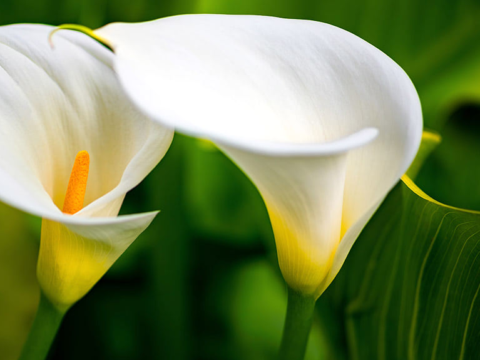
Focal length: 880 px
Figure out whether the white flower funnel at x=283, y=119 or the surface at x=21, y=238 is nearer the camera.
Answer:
white flower funnel at x=283, y=119
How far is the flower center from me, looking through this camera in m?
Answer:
0.365
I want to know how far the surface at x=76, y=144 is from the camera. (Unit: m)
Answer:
0.384
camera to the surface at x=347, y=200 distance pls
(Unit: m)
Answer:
0.346
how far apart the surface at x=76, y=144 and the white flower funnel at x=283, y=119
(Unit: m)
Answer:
0.096
